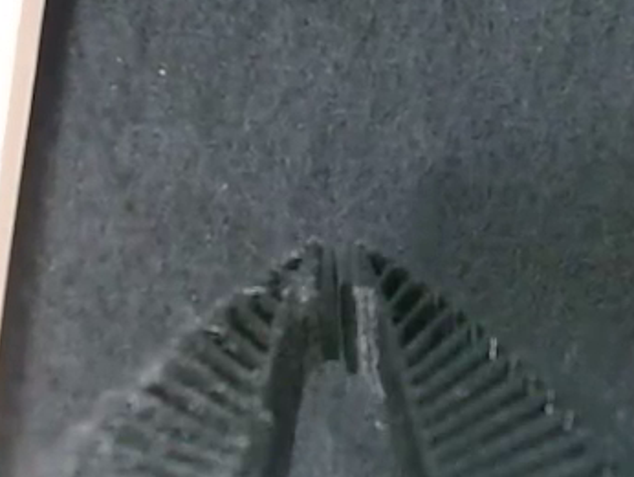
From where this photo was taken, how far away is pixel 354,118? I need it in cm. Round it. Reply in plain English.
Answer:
Seen from the camera, pixel 354,118 lies at a depth of 15 centimeters.
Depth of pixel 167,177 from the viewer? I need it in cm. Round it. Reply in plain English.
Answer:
From where the picture was taken, pixel 167,177 is about 15 centimeters away.
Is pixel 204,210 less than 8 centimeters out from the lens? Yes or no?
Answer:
No.
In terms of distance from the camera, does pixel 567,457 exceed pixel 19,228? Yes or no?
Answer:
No.
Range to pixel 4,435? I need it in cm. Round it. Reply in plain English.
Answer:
Pixel 4,435 appears at a camera distance of 16 centimeters.
